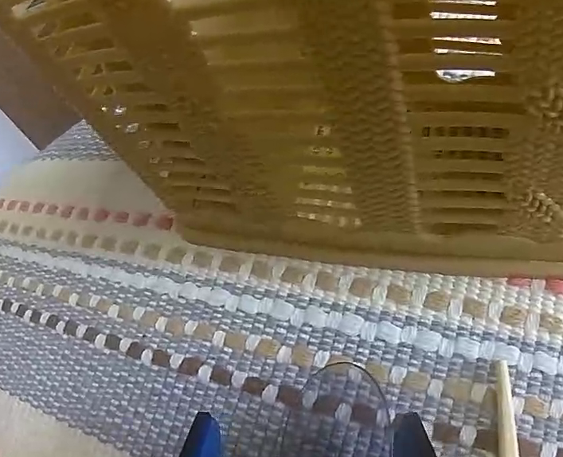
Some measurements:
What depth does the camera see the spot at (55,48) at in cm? ~11.1 centimetres.
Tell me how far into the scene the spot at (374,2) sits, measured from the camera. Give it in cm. ~7.9 centimetres.
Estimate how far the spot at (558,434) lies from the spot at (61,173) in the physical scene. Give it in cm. ~25.9 centimetres.
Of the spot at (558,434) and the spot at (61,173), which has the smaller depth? The spot at (558,434).
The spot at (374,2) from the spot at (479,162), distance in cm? ~5.1 centimetres.
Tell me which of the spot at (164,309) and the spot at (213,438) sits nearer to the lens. The spot at (213,438).
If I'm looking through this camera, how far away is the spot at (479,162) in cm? ~11.1 centimetres.
